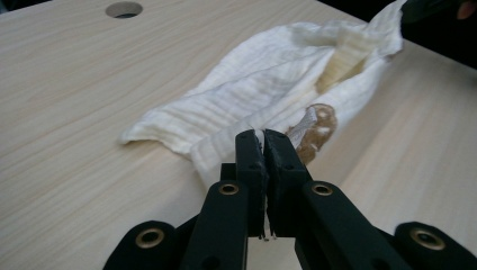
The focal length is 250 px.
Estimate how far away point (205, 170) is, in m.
0.184
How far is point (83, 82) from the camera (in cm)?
24.8
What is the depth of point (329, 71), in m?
0.218
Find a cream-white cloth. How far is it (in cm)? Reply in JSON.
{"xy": [307, 64], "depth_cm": 23.2}
